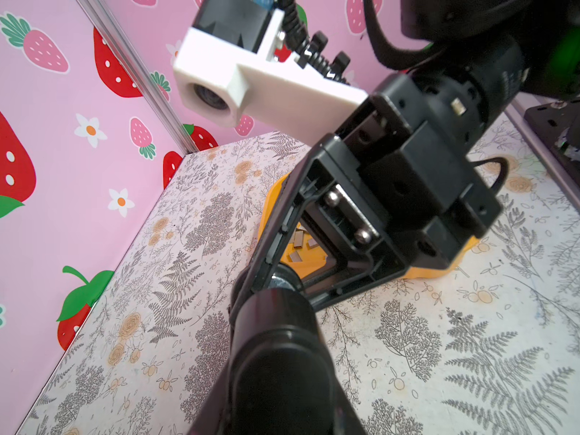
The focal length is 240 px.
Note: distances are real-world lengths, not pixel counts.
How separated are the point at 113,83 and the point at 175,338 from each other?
572mm

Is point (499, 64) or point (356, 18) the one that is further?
point (356, 18)

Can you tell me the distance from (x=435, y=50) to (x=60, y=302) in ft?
2.002

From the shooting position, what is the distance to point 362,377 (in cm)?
24.2

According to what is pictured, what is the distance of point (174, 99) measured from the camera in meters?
0.673

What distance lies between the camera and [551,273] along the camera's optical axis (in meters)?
0.252

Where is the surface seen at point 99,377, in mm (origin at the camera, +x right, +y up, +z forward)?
(-281, -220, 335)

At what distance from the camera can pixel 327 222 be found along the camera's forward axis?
0.367ft

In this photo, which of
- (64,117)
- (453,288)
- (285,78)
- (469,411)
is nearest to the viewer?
(285,78)

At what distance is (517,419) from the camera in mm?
195

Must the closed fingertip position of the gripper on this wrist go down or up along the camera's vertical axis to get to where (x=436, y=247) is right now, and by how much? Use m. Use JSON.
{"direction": "up", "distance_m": 0.044}

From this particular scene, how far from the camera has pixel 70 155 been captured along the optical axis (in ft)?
1.515

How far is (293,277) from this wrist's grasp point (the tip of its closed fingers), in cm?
3.6

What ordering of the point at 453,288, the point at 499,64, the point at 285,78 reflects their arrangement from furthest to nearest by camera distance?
the point at 453,288
the point at 499,64
the point at 285,78

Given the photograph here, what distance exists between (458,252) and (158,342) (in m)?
0.388

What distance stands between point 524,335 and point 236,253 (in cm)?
35.4

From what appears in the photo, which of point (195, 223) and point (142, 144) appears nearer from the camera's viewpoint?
point (195, 223)

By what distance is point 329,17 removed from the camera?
503mm

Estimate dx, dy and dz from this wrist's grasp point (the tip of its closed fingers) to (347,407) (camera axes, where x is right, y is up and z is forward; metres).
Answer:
(0.020, 0.011, -0.033)

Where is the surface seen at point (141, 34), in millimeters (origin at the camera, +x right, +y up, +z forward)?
(-346, 397, 567)

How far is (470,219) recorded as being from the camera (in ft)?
0.304

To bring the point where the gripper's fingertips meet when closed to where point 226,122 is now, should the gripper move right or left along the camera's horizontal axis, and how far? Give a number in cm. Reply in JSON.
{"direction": "left", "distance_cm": 3.0}

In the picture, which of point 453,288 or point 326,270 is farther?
point 453,288

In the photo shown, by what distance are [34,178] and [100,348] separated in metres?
0.300

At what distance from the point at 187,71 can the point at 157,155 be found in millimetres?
649

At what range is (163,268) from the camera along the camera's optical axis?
436mm

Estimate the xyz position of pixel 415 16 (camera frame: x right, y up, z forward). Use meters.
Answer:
(0.062, 0.092, 0.127)
